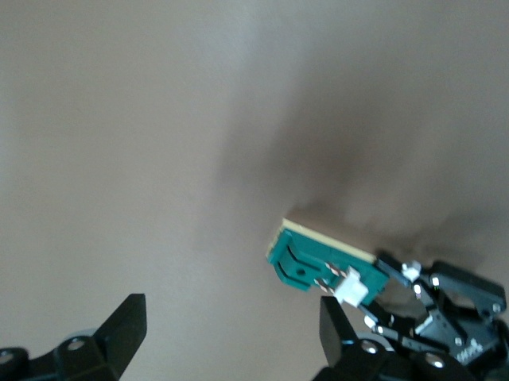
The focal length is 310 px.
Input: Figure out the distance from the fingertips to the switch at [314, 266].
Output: Estimated at 14.3 cm.
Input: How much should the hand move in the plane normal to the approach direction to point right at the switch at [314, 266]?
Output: Go 6.7 cm right and 2.5 cm down.
